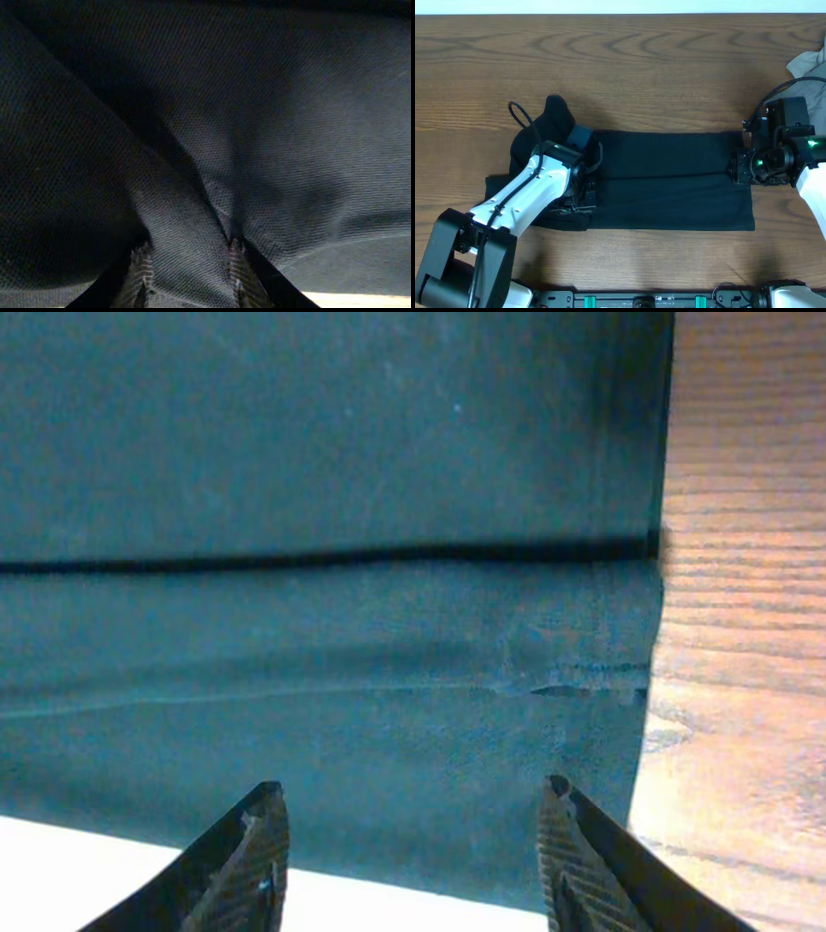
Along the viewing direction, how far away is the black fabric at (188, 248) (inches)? It's about 3.7 inches away.
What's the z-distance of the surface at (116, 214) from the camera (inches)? 3.4 inches.
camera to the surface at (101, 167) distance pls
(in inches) Close to 3.2 inches.
